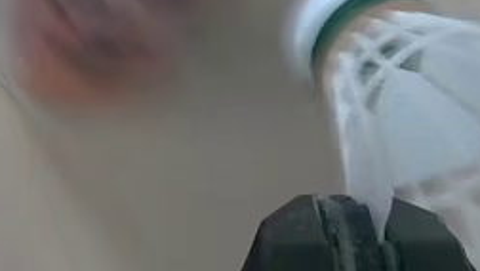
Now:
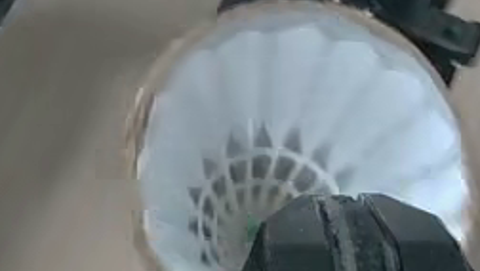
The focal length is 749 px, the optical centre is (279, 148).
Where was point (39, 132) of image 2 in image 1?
out of view
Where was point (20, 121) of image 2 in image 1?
out of view
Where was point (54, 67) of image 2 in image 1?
out of view
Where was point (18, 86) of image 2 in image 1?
out of view
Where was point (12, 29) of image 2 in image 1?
out of view
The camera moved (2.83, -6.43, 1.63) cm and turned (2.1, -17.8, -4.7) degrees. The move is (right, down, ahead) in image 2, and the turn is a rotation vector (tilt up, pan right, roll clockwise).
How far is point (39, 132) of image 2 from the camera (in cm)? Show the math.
Same point in image 1: out of view, so can't triangulate
Depth by eye ≈ 27.9 cm
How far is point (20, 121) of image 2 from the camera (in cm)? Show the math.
Same point in image 1: out of view, so can't triangulate
Depth by eye ≈ 28.0 cm
